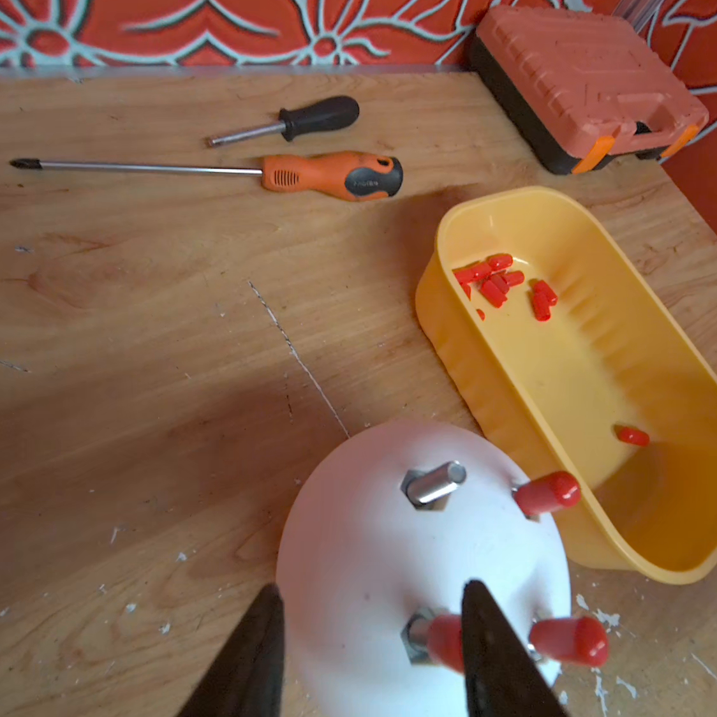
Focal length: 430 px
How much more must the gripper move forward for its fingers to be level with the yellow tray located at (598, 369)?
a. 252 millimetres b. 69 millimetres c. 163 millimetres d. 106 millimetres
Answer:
a
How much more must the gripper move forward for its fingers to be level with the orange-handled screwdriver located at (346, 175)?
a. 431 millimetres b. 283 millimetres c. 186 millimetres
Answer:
b
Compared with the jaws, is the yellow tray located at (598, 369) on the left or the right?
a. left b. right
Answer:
b
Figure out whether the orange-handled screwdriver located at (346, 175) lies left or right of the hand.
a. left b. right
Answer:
a
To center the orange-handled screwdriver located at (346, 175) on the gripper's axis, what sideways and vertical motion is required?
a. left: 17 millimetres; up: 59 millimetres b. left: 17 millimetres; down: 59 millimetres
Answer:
a
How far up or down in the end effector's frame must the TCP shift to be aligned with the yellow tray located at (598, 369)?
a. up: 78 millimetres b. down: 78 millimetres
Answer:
b
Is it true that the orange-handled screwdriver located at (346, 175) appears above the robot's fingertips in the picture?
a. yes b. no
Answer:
a
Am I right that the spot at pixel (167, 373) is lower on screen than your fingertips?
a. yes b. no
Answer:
b
